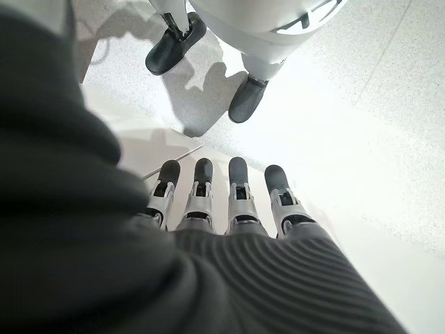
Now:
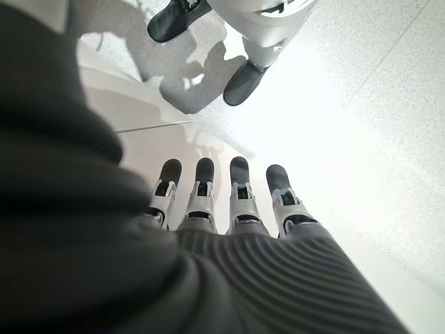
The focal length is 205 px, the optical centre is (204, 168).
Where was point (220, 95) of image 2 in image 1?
[226, 114]
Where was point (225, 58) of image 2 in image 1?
[225, 77]
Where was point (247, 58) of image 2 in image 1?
[247, 74]
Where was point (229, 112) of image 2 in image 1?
[237, 129]
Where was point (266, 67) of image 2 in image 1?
[267, 80]
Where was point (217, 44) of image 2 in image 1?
[215, 66]
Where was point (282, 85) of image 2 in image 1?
[286, 94]
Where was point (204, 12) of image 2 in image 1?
[198, 37]
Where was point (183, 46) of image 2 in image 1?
[181, 74]
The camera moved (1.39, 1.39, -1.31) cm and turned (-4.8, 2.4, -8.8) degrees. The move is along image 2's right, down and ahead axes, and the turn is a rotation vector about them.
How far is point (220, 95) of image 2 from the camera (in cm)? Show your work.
In image 1: (226, 114)
Lens distortion: small
Corrected for the turn = (226, 114) rotated by (4.8, -2.4, 8.8) degrees = (227, 99)
Disparity in x = 227 - 220 = 7 px, too small to triangulate
Depth by eye ≈ 51.2 cm
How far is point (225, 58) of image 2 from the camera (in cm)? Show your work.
In image 1: (225, 77)
Lens distortion: small
Corrected for the turn = (225, 77) rotated by (4.8, -2.4, 8.8) degrees = (233, 60)
Disparity in x = 233 - 225 = 8 px, too small to triangulate
Depth by eye ≈ 49.3 cm
